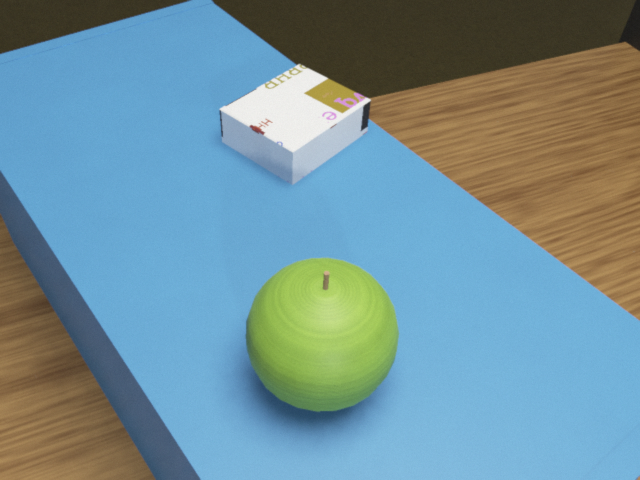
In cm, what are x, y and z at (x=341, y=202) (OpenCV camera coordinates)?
(1.4, -2.5, 41.8)

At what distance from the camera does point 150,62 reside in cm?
52.8

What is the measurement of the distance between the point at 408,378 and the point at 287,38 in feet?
7.44

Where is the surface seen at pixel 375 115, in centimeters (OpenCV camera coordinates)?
(7.1, -16.0, 81.5)

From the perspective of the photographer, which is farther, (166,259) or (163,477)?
(163,477)

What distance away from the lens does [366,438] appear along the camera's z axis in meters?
0.30

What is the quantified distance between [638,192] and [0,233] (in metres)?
0.70

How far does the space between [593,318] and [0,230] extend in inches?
22.18

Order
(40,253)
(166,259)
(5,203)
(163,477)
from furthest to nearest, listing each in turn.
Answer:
1. (5,203)
2. (40,253)
3. (163,477)
4. (166,259)

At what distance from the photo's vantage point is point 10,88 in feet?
1.62

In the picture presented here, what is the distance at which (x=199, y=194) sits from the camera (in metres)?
0.42

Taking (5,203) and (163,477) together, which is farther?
(5,203)

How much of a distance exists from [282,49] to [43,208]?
82.02 inches

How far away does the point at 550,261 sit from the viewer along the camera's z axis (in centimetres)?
38.9

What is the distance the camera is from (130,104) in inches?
19.09

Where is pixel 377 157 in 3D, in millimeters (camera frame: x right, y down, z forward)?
(41, -59, 452)

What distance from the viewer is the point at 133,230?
1.287 feet

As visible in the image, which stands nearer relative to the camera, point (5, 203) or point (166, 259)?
point (166, 259)

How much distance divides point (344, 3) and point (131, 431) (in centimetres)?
246.8

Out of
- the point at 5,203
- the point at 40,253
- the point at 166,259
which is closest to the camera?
the point at 166,259

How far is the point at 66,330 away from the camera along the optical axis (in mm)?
563

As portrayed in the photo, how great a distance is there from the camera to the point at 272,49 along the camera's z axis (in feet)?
1.81

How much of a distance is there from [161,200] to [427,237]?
0.568 feet
